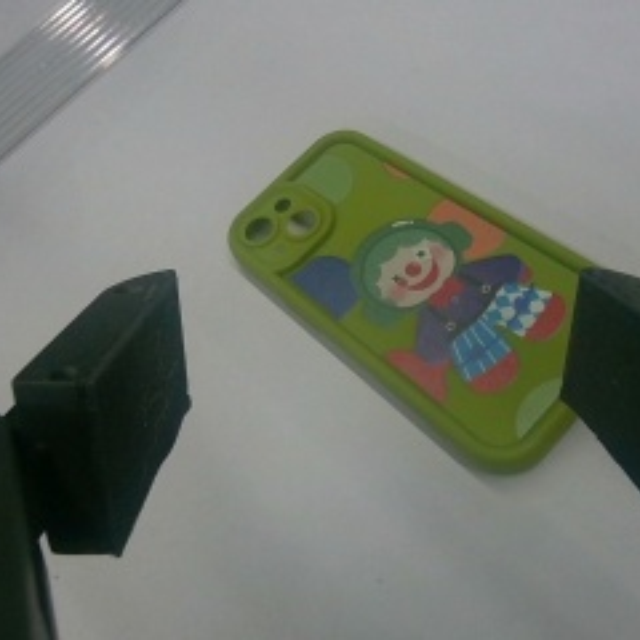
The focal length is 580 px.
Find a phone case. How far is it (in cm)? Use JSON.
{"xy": [425, 284], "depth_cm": 20.7}
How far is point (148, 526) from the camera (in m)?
0.204
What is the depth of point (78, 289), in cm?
26.9
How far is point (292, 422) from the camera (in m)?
0.207
